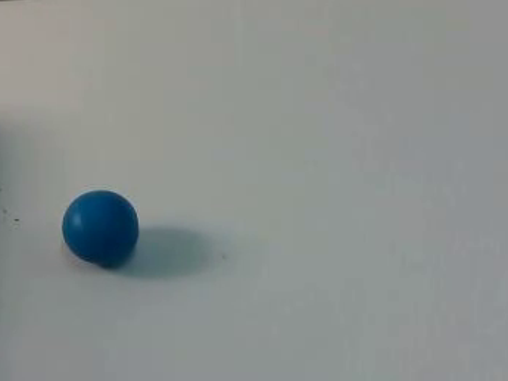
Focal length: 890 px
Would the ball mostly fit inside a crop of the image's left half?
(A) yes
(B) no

(A) yes

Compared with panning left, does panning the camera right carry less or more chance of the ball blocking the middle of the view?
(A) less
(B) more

(A) less

